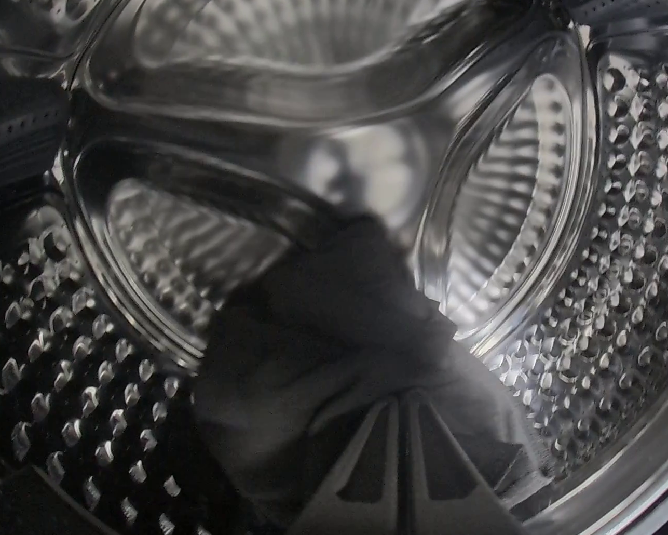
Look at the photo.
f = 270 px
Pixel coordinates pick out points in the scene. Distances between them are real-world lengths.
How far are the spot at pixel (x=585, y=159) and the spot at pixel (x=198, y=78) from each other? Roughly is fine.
~36 centimetres

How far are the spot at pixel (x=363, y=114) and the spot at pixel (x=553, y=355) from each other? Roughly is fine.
~30 centimetres

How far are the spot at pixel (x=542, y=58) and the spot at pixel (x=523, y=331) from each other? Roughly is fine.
~29 centimetres

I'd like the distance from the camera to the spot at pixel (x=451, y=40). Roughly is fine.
~14 centimetres

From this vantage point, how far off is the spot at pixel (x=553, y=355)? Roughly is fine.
~22 centimetres

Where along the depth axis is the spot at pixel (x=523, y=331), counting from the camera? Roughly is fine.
~26 centimetres

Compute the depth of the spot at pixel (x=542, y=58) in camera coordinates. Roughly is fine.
~15 centimetres

